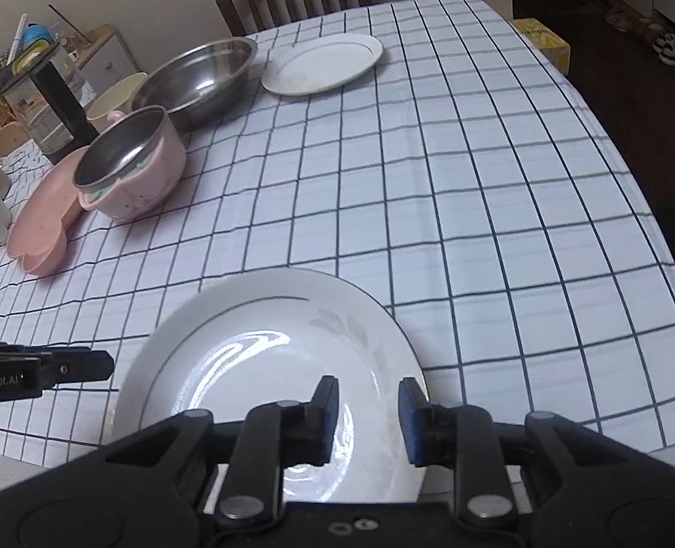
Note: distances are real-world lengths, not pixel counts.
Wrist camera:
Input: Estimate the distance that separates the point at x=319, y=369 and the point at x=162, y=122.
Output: About 0.289 meters apart.
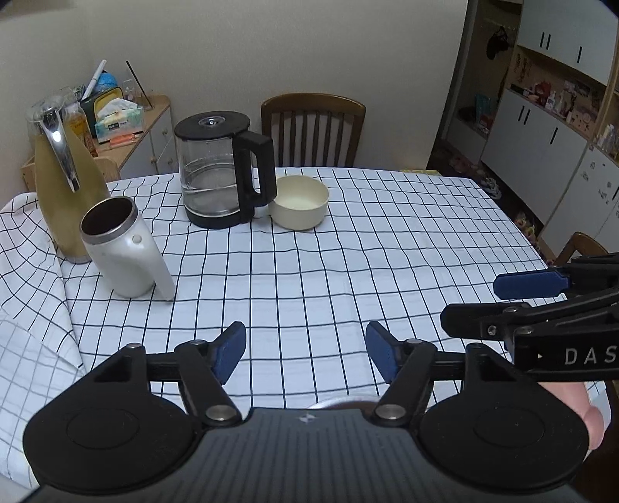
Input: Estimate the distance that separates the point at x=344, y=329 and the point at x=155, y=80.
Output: About 1.183 meters apart.
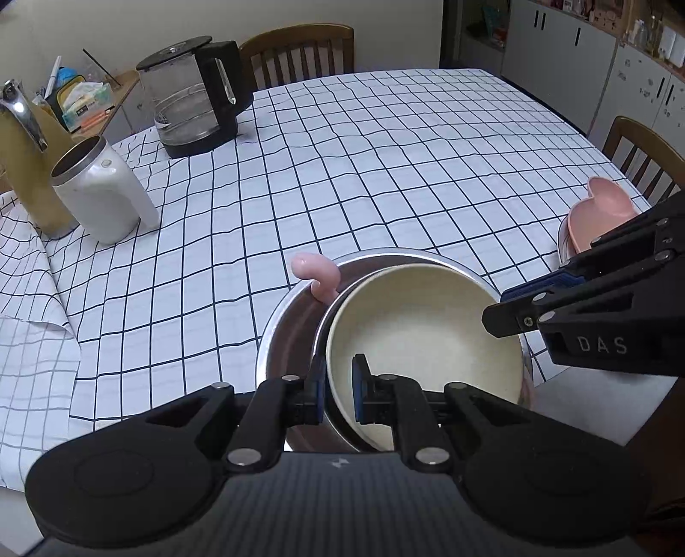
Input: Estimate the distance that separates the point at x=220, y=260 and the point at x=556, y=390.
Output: About 0.353 meters apart.
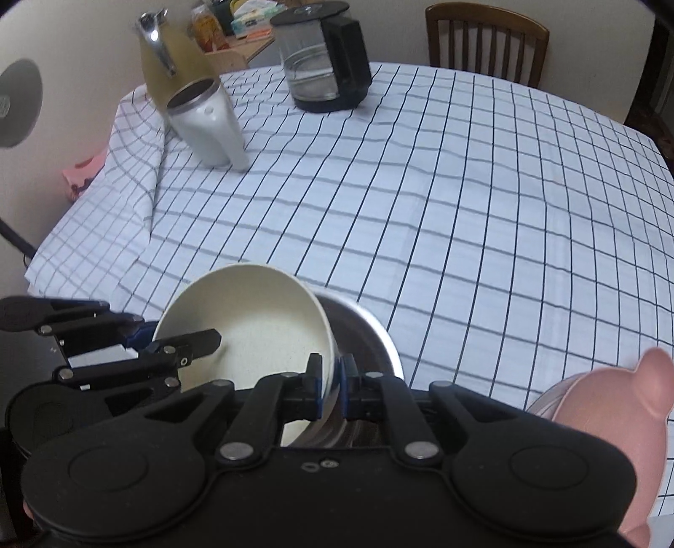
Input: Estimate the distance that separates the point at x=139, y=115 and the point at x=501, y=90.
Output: About 0.793 meters apart.
